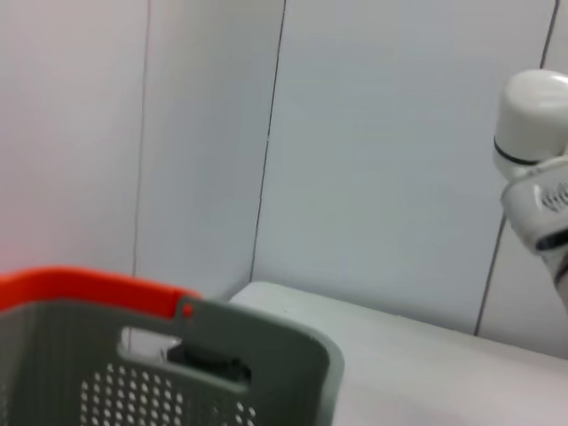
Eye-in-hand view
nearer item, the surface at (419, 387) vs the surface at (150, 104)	the surface at (150, 104)
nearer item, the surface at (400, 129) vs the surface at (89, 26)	the surface at (89, 26)
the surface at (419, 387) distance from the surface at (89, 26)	54.6 cm
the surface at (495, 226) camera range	81.3 cm
